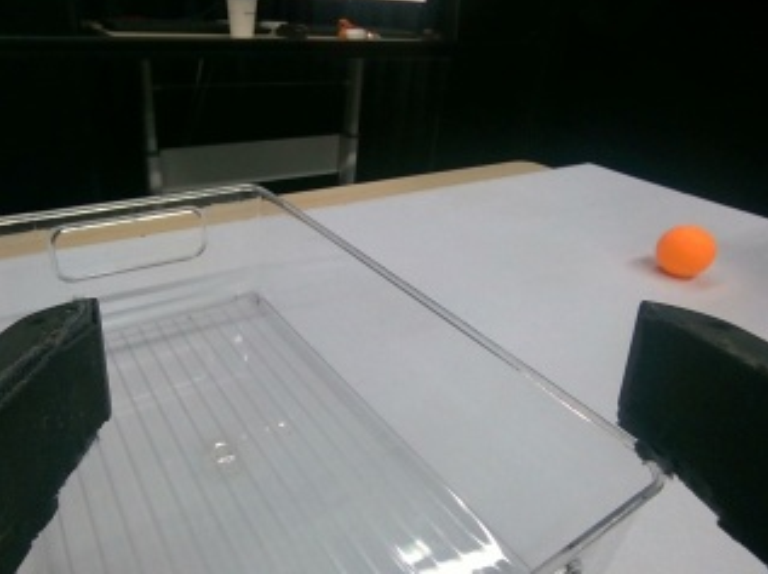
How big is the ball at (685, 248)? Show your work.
Real span: about 4.4 cm
Edge pixels: (685, 224), (685, 279)
Apparent span = 279 - 224 = 55 px
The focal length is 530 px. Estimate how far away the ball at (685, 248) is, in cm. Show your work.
Depth = focal length * real span / apparent span = 530 * 4.4 / 55 = 42.4 cm
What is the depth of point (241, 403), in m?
0.269
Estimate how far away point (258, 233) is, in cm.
33.9
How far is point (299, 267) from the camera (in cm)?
30.3
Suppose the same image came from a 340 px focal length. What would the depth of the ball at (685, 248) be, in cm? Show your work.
Depth = focal length * real span / apparent span = 340 * 4.4 / 55 = 27.2 cm
